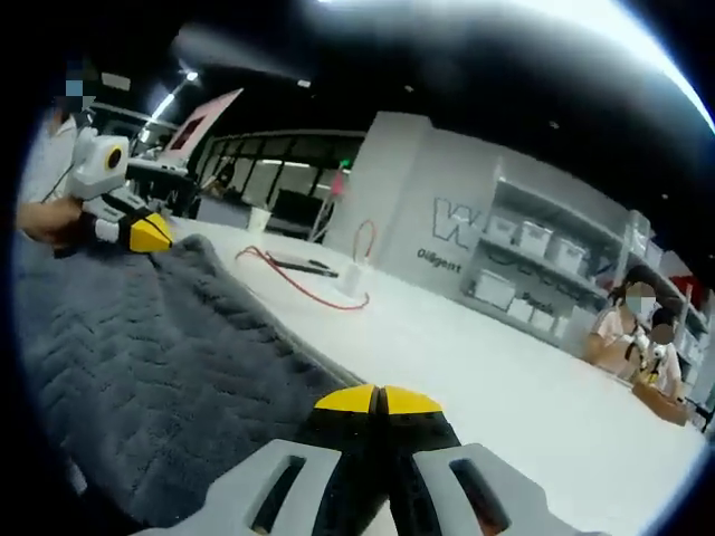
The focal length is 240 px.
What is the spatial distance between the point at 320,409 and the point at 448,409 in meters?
0.138

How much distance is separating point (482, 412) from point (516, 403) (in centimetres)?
12.0

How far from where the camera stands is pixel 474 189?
2363mm

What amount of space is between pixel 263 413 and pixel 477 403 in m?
0.211

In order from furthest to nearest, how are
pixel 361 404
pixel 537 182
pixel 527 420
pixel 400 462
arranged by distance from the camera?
pixel 537 182 > pixel 527 420 > pixel 361 404 > pixel 400 462

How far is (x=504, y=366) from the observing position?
1.297ft

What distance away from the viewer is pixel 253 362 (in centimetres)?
10.9

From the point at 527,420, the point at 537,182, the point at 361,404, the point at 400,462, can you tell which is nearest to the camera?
the point at 400,462

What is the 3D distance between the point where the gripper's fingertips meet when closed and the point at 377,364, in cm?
6.1

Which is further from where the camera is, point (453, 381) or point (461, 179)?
point (461, 179)

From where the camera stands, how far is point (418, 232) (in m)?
2.630

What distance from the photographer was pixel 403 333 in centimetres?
28.4

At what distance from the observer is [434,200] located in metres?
2.559

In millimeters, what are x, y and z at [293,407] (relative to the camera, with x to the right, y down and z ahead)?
(-38, 62, 98)

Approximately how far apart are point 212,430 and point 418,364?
199mm

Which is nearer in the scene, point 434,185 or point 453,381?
point 453,381

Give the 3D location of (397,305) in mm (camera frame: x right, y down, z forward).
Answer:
(42, 45, 388)

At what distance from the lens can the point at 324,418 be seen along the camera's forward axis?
75mm

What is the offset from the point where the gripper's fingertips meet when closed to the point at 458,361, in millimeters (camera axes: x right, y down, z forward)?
(108, 58, 167)

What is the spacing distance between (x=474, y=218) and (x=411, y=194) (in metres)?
0.787

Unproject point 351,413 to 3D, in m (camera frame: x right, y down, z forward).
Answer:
(-0.008, 0.052, 0.080)

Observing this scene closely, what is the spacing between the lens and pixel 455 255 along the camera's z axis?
8.077 ft

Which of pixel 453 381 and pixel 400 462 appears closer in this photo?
pixel 400 462

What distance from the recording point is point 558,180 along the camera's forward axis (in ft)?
6.390

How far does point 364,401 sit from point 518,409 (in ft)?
0.905

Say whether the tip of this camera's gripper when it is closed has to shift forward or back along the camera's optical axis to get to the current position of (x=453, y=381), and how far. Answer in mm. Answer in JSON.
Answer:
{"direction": "forward", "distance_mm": 100}

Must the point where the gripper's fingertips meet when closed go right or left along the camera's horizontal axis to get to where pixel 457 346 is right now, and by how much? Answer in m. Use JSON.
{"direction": "right", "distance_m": 0.129}
